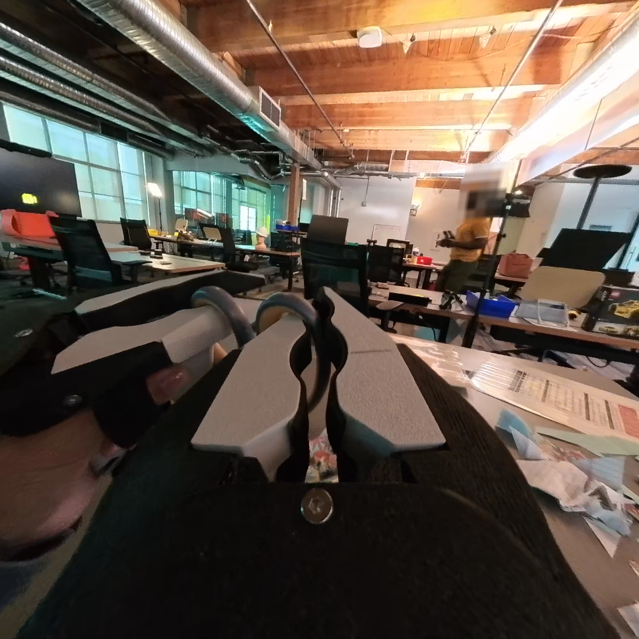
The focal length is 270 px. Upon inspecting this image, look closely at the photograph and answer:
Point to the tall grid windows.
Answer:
(104, 173)

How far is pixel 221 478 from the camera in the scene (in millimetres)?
58

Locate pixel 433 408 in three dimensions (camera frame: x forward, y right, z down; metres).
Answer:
(0.073, 0.031, 0.024)

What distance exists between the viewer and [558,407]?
444 millimetres

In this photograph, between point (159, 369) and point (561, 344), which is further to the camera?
point (561, 344)

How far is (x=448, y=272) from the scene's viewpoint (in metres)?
2.217

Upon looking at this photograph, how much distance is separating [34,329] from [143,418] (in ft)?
0.216

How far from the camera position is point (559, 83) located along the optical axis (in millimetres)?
3281

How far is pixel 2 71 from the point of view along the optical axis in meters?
3.651

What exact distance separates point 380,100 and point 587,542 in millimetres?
6260

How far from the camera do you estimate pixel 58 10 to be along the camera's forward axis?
3.103 m

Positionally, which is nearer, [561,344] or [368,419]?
[368,419]

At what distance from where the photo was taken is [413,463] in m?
0.061

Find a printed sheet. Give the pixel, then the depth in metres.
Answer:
(560,397), 0.474 metres

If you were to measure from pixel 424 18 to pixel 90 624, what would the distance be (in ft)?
13.149

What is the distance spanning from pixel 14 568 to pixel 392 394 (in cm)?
19.1

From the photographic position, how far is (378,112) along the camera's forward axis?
4.972m

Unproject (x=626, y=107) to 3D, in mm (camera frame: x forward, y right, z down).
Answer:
(2870, 3284, -2268)
